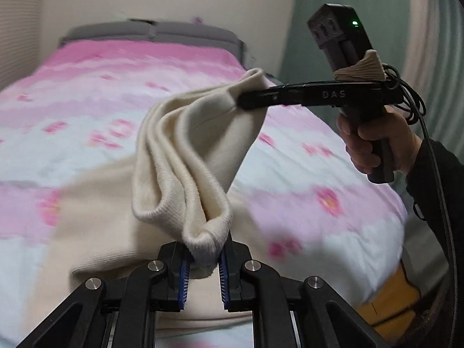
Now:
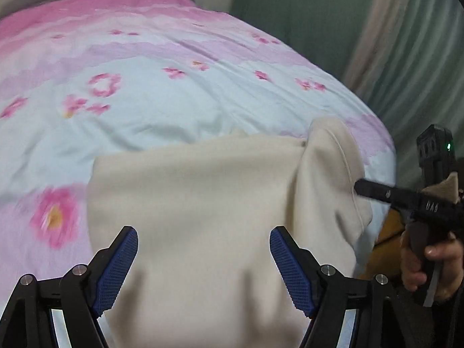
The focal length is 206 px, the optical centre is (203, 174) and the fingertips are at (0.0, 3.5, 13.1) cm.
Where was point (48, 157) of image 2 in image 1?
[67, 169]
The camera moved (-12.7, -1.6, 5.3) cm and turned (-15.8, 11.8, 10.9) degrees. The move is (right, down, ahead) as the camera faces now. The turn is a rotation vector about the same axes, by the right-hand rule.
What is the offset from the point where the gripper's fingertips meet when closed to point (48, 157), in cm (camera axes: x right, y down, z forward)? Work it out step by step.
In image 1: (67, 169)
Lens distortion: noticeable, but triangulation still works here
With the camera's turn undone = (67, 169) rotated by (15.8, -11.8, -10.9) degrees = (-15, 141)
Shift in x = -15 - 48 = -63 px
Pixels from centre = -15 - 203 = -218 px
Depth = (focal length * move right - pixels from centre * move ahead) / shift = (206 * (-12.7) - (-218) * 5.3) / (-63) = (-2616.2 - (-1155.4)) / (-63) = -1460.8 / (-63) = 23.2 cm
Right of the camera: about -22.1 cm
Down from the camera: about -2.4 cm
Offset = (right, down, depth) - fingertips = (-22.1, -2.4, 23.2) - (0.0, 3.5, 13.1) = (-22.1, -5.9, 10.1) cm
Would closing now pinch that exact spot? no
